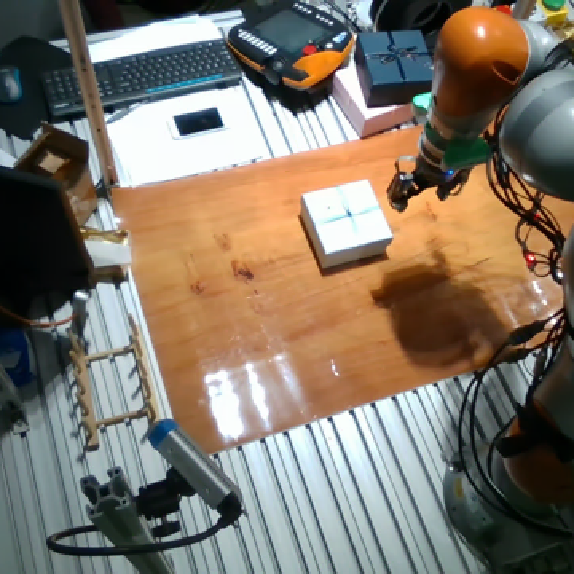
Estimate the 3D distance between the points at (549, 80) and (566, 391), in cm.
37.9
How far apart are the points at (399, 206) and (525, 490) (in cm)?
55.6
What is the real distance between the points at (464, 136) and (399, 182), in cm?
17.4
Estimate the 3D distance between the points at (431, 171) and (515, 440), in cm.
46.9
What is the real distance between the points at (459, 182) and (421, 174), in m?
0.112
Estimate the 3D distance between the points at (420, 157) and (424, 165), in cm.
1.9
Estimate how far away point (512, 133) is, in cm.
87.8
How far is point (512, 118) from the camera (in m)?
0.878
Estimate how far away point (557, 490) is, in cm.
94.7
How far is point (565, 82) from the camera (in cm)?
86.0
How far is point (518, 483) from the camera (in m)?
0.970
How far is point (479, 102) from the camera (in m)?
1.009
